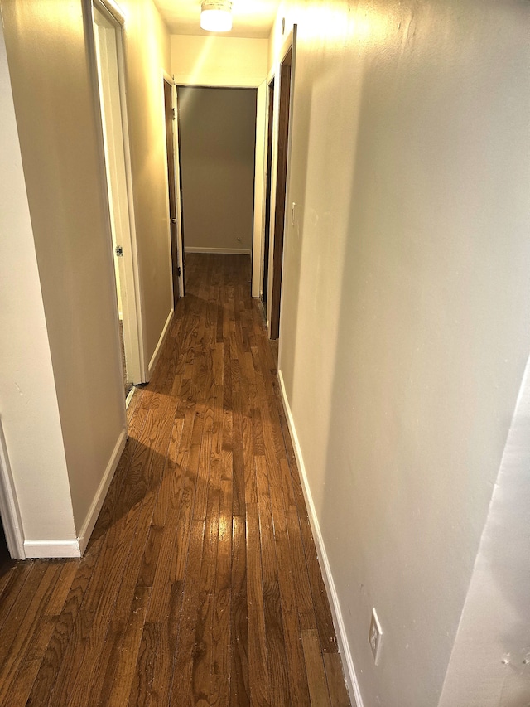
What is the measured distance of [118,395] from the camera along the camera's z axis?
7.98ft

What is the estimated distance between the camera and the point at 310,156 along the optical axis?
7.12 ft

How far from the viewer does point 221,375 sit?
3.41m

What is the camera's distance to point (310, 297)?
2.16m

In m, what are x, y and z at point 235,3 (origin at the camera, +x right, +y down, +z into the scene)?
(-0.20, -2.35, 3.31)

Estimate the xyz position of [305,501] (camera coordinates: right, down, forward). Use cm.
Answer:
(18, 66, 219)

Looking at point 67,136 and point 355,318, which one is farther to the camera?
point 67,136

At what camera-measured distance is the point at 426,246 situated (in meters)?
0.92

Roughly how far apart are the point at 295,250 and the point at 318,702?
6.45ft

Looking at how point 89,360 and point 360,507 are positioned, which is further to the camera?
point 89,360

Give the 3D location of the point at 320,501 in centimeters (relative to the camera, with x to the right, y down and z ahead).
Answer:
(22, 57, 189)

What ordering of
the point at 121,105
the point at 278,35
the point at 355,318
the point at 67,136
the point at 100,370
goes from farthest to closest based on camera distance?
the point at 278,35, the point at 121,105, the point at 100,370, the point at 67,136, the point at 355,318

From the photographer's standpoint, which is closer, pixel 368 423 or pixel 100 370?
pixel 368 423

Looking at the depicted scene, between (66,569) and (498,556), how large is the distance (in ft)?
5.28

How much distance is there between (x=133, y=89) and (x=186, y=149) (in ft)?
12.9

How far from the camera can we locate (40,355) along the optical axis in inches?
61.7

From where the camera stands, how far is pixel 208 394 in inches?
124

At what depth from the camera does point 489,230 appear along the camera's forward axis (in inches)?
27.5

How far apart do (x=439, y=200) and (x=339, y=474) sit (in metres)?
0.99

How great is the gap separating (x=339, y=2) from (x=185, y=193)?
5.46 m

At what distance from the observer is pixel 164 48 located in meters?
3.89

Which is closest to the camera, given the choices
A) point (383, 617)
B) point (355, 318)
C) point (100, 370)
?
point (383, 617)

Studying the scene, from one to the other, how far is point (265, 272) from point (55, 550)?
3.43 metres
